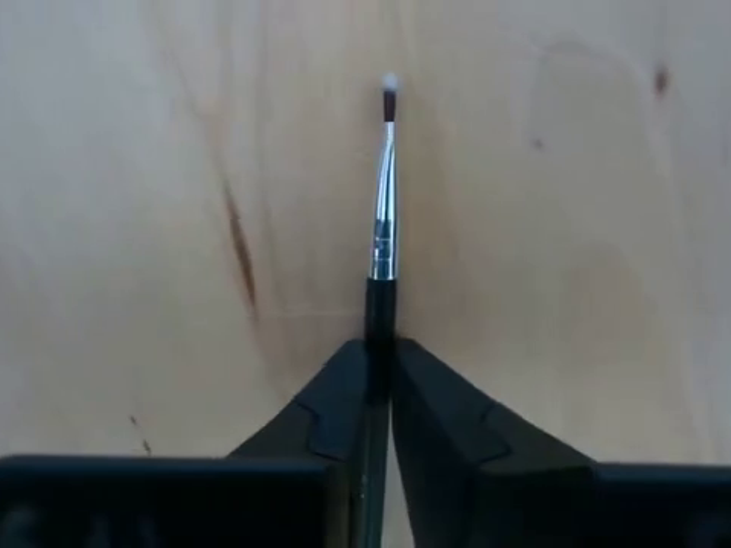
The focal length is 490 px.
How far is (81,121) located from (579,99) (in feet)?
0.28

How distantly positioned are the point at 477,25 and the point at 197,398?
0.09 meters

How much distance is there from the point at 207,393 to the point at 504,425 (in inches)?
2.36

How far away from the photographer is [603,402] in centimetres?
9.9

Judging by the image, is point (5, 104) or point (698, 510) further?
point (5, 104)

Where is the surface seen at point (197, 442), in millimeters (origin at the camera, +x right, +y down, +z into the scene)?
(-36, 36, 102)

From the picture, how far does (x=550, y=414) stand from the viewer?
0.10m

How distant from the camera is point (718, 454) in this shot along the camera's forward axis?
102 mm

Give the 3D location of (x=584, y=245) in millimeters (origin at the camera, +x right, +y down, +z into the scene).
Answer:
(39, -5, 91)

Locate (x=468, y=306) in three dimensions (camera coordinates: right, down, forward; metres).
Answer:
(0.019, 0.006, 0.094)

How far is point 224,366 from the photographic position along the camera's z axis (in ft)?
0.32

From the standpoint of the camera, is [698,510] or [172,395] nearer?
[698,510]

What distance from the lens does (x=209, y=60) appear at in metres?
0.08

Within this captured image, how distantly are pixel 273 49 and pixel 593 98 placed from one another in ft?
0.18

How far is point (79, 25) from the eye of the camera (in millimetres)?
81

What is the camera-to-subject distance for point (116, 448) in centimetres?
10.2

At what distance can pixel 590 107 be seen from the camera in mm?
85

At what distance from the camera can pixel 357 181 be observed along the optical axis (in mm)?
88

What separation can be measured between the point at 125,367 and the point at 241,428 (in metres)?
0.03

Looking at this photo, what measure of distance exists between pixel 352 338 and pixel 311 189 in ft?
0.10

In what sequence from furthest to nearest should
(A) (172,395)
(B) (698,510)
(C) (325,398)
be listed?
(A) (172,395) > (C) (325,398) > (B) (698,510)

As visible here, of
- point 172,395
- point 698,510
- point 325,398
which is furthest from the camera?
point 172,395

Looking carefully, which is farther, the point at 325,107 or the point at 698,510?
the point at 325,107
